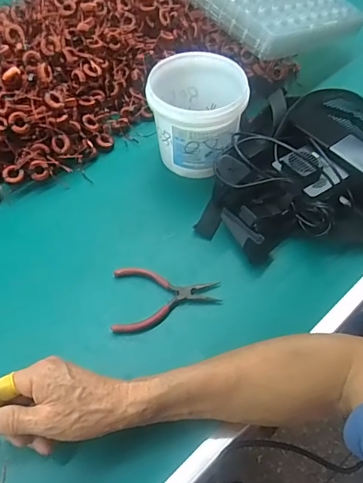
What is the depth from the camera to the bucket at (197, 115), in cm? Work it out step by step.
Opposite edges: (197, 52), (197, 179)
True span across the line of sight ≈ 17.5 cm
Span in the image = 179 − 52 = 127 px
Focal length ≈ 440 px
Distance = focal length × true span ÷ span in the image = 440 × 17.5 ÷ 127 = 60.6 cm
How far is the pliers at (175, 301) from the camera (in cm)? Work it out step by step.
Opposite edges: (112, 332), (219, 284)
True span across the line of sight ≈ 13.5 cm
Span in the image = √((219 − 112)² + (332 − 284)²) = 117 px
Distance = focal length × true span ÷ span in the image = 440 × 13.5 ÷ 117 = 50.8 cm
